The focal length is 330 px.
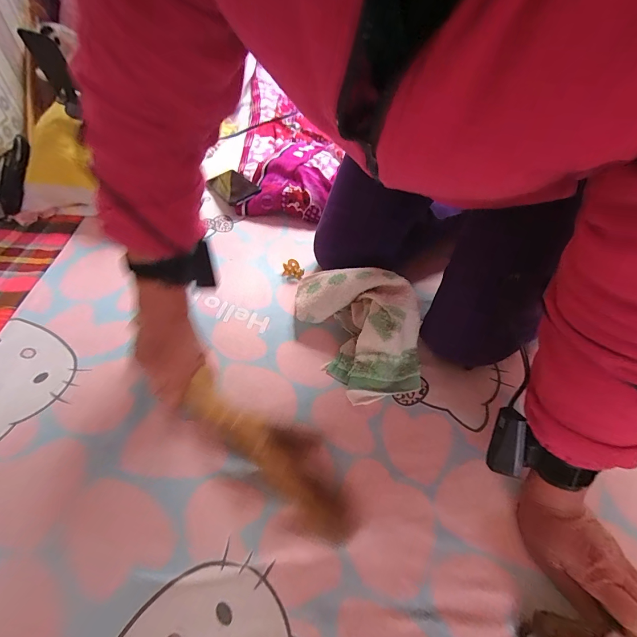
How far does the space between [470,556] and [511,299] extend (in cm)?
32.6

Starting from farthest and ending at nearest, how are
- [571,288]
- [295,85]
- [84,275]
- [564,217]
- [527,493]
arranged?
1. [84,275]
2. [564,217]
3. [527,493]
4. [571,288]
5. [295,85]

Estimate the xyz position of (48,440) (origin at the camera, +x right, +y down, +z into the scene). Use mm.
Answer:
(-323, 145, 400)

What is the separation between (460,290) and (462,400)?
6.46 inches

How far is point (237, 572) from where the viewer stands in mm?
336

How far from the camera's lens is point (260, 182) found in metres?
0.754

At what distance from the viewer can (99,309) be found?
0.534 metres

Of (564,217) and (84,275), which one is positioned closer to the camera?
(564,217)

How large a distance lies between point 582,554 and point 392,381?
0.258 m

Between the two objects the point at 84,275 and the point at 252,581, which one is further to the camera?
the point at 84,275

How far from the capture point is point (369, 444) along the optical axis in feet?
1.413

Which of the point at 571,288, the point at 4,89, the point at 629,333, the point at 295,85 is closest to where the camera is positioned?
the point at 295,85

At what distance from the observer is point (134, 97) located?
280 mm

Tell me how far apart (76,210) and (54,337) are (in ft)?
1.024

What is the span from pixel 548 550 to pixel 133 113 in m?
0.581

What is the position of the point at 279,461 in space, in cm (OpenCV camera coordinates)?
(-4.3, 15.9, 37.2)

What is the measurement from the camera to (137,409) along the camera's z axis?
0.424 metres

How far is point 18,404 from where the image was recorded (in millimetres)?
423

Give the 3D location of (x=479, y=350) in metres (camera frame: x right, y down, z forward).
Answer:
(0.237, 0.047, 0.492)

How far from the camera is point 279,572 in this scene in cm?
34.2

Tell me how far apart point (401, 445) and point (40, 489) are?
16.43 inches

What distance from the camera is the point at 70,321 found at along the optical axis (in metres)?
0.513

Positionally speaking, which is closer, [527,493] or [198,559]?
[198,559]
